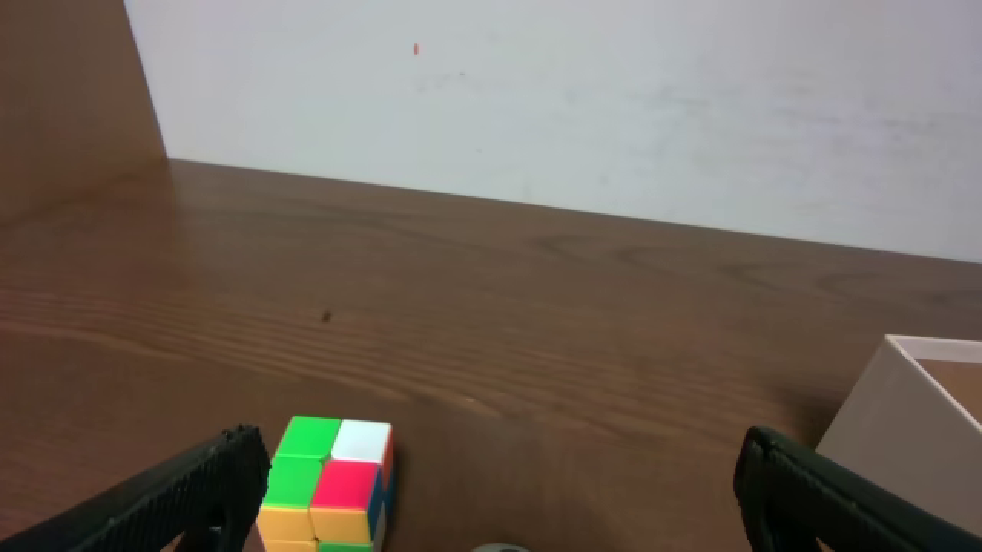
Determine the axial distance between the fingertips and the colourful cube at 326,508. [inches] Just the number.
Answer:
2.9
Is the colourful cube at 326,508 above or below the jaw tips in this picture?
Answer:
below
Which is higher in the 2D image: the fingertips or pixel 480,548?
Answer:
the fingertips
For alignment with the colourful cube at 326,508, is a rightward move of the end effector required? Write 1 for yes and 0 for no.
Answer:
0
